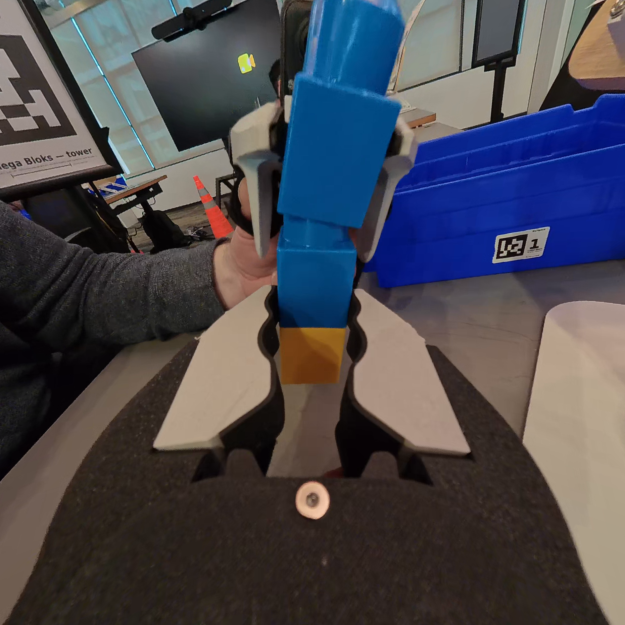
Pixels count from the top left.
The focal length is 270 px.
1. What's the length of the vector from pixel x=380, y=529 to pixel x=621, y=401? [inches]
Around 7.8 in, point to point.
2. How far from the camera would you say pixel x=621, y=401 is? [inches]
Pixel x=621, y=401 sits about 6.1 in away.
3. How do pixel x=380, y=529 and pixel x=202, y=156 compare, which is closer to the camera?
Pixel x=380, y=529 is nearer the lens.
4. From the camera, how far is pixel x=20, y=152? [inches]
Approximately 20.4 in.
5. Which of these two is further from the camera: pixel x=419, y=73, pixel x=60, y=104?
That would be pixel x=419, y=73.
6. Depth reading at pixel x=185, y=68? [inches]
The depth is 117.8 in.
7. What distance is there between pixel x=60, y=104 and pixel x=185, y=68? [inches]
Roughly 136.2 in.
